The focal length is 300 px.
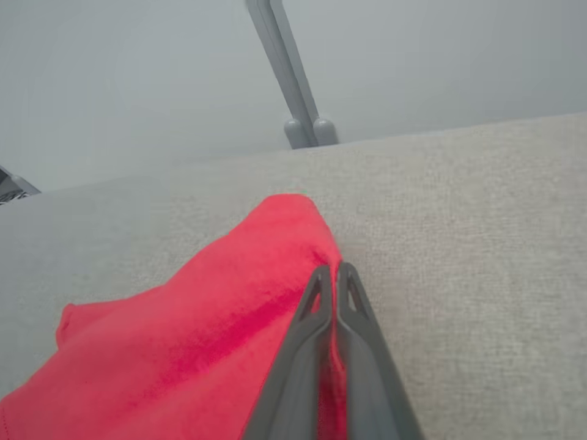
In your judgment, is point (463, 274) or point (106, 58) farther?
point (106, 58)

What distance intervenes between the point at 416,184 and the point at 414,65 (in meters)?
0.34

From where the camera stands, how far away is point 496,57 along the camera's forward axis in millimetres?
428

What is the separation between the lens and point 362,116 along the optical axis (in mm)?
562

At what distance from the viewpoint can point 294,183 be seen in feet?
0.93

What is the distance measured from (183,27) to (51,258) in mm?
428

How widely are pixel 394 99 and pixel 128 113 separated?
572 mm

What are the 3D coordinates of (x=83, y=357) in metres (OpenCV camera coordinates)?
(-0.114, 0.075, 0.168)

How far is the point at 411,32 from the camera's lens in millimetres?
442

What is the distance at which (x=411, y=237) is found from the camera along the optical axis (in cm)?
19.4

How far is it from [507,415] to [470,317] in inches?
1.83

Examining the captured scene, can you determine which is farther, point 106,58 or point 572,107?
point 106,58

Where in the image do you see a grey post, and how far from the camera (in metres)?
[290,79], 0.569 metres

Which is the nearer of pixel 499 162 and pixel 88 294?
pixel 499 162

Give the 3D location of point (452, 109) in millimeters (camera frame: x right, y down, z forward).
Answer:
(273, -192, 503)

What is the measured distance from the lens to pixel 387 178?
0.813ft

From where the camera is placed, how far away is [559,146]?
208 millimetres

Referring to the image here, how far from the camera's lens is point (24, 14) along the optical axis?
0.60 m
